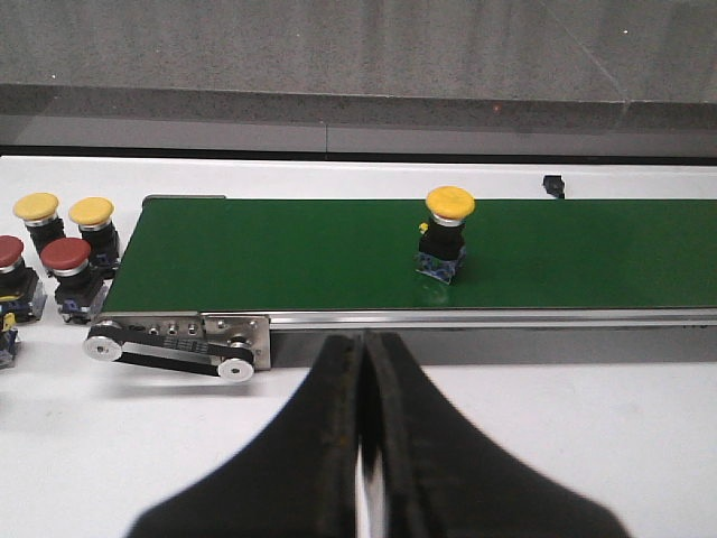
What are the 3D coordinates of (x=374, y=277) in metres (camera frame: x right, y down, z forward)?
(0.013, 0.028, 0.464)

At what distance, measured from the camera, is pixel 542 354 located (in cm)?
49.8

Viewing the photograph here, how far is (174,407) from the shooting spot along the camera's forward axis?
1.444 feet

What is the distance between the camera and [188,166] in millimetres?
699

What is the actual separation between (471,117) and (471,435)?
0.647 m

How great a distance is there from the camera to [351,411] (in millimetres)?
86

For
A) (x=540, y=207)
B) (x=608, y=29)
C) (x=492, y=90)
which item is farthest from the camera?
(x=608, y=29)

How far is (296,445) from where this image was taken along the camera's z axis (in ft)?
0.244

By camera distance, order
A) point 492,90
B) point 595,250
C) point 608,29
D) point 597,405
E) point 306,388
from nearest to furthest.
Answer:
point 306,388
point 597,405
point 595,250
point 492,90
point 608,29

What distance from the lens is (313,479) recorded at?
2.58 inches

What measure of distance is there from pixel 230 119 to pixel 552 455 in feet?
1.684

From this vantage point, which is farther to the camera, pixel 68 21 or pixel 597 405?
pixel 68 21

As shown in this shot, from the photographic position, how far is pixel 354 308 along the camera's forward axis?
1.434 ft

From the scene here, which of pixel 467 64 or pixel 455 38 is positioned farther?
pixel 455 38

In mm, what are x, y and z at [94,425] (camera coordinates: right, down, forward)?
(-203, 139, 426)

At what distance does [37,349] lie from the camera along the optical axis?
1.564ft

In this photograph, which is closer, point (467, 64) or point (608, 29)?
point (467, 64)

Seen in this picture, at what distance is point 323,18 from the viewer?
860mm

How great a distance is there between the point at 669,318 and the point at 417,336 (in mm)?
210

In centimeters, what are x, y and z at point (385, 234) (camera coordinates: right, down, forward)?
(2.4, -0.9, 50.8)

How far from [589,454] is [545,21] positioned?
0.708 metres

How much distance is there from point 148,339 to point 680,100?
66.3 centimetres

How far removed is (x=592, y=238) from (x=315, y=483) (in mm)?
501
